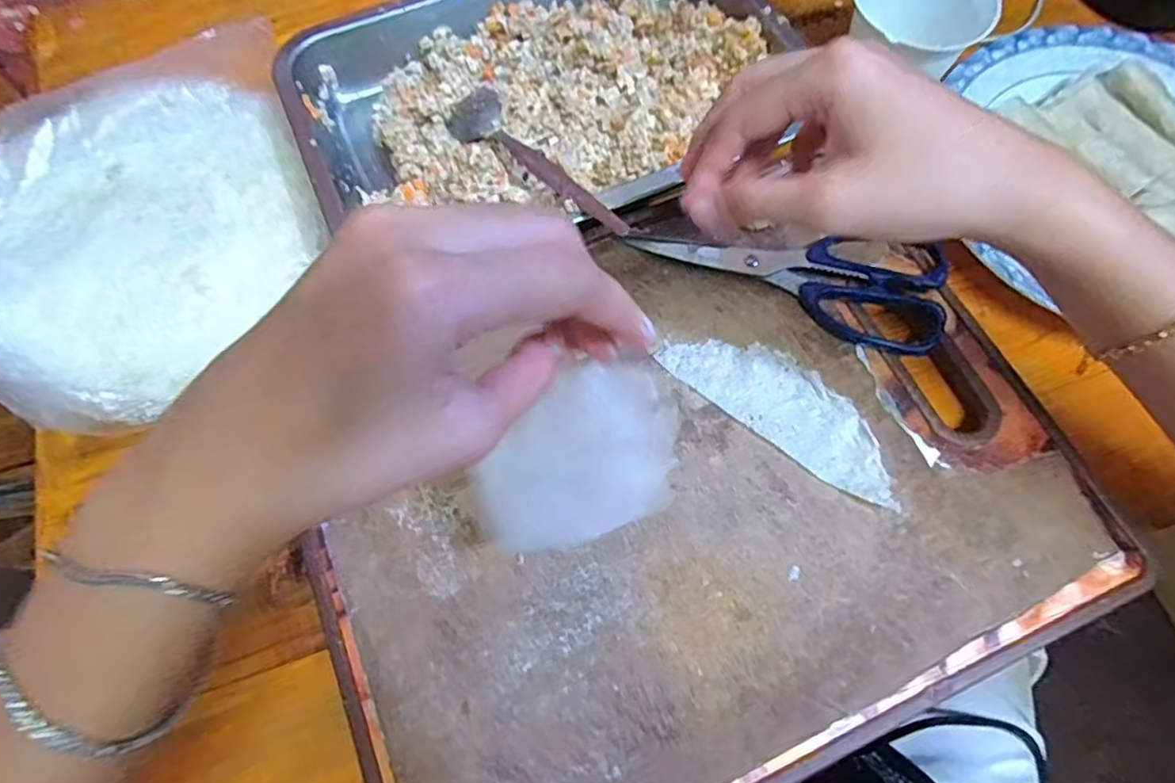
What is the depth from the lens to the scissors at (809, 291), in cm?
36.1
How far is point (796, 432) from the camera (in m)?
0.330
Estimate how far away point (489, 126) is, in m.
0.358
